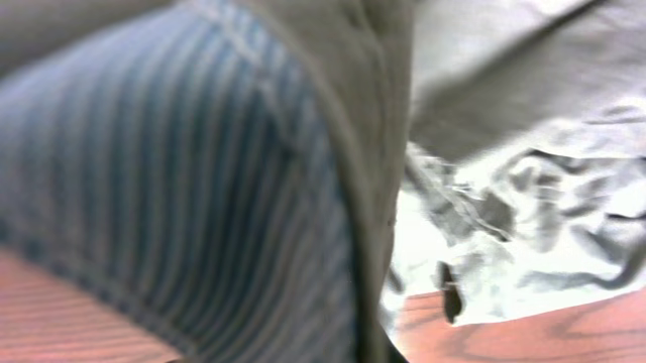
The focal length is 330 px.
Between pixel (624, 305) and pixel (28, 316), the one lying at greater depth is pixel (624, 305).
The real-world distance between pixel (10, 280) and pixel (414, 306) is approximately 26 cm.
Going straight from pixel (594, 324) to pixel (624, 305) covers 3 cm.
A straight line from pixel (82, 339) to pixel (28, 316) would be 3 cm long.
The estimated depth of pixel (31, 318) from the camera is 20 cm.
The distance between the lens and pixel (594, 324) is 29 cm.
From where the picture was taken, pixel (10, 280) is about 19 cm away.
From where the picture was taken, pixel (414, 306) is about 25 cm away.
